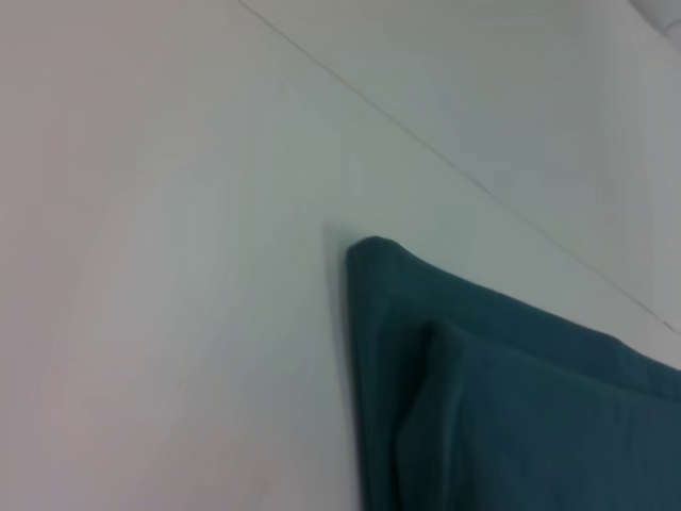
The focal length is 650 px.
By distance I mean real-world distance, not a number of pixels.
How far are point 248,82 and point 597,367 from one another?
21.8 cm

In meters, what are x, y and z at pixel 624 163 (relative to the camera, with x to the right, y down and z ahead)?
(0.224, -0.075, 0.505)

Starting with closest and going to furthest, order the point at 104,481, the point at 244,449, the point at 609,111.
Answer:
the point at 104,481 → the point at 244,449 → the point at 609,111

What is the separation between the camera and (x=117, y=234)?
190 mm

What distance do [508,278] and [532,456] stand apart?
89 mm

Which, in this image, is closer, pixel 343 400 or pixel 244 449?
pixel 244 449

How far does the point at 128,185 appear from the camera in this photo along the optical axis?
0.658ft

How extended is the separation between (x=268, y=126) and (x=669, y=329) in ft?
0.97

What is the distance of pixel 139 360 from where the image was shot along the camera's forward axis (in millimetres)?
176

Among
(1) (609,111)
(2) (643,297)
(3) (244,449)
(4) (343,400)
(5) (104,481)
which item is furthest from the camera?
(1) (609,111)

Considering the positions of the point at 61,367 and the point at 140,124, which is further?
the point at 140,124

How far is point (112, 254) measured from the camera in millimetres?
185

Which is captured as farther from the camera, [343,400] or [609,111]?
[609,111]

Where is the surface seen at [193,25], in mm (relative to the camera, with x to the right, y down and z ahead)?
(-55, -92, 257)

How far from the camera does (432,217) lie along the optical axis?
0.30m

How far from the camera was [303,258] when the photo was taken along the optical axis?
0.23 meters

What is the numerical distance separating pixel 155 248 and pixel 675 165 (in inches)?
21.45

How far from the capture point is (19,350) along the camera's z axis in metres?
0.16

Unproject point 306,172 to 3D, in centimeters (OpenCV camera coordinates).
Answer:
(-1.1, -3.5, 25.8)

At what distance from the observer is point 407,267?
254 millimetres

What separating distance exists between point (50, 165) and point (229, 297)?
2.53 inches

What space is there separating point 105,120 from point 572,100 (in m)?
0.40

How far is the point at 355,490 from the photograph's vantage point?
20.1 centimetres
